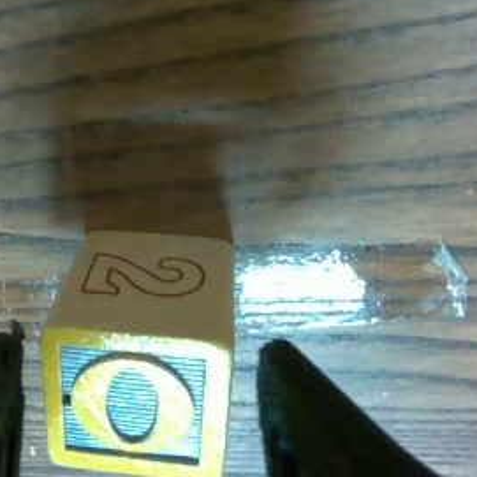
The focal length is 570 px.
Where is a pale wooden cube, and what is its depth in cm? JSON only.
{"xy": [138, 328], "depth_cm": 8.8}
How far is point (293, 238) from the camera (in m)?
0.110
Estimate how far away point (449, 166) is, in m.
0.101
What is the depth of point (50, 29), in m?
0.100
